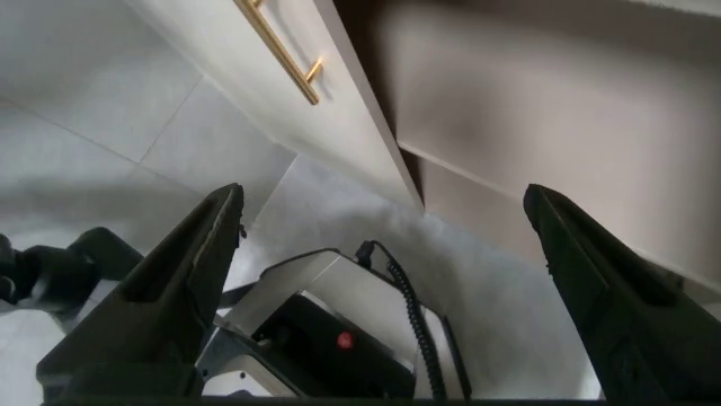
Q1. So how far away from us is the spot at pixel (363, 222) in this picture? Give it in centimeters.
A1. 90.0 centimeters

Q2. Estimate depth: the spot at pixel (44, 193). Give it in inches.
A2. 22.8 inches

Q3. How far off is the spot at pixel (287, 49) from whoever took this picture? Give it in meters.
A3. 0.391 meters

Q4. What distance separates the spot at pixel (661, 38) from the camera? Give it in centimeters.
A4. 45.1 centimeters

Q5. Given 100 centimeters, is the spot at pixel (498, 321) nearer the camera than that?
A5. yes

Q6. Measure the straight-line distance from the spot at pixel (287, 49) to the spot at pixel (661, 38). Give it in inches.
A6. 17.9 inches

